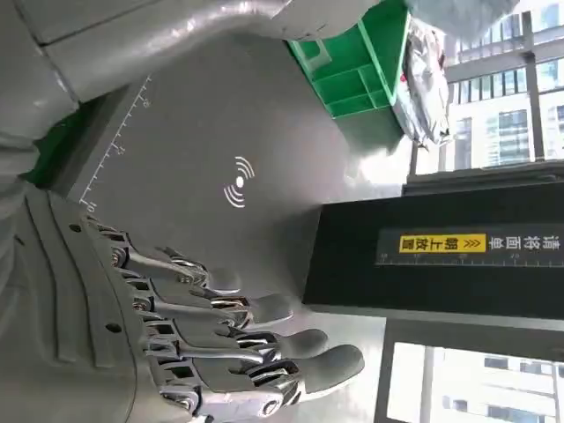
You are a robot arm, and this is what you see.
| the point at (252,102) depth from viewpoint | 409 mm |
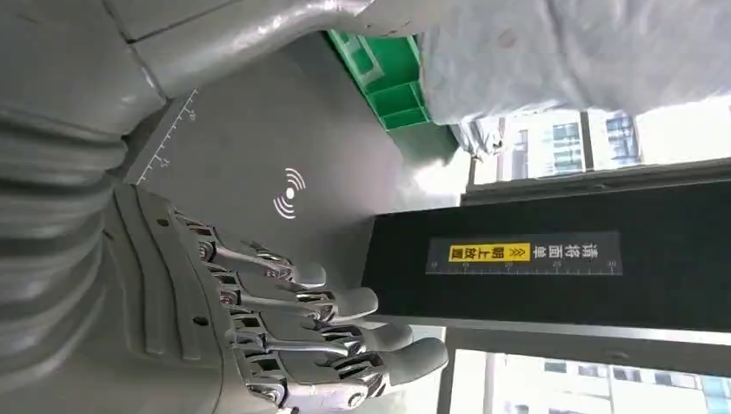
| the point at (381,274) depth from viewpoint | 462 mm |
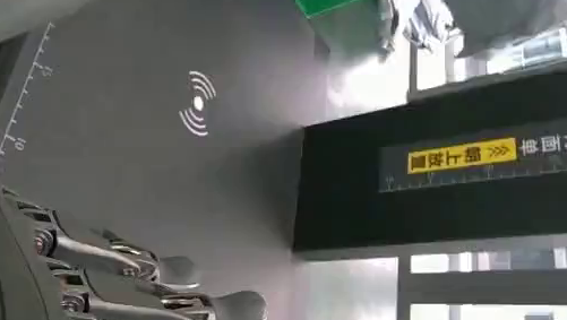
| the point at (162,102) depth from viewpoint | 346 mm |
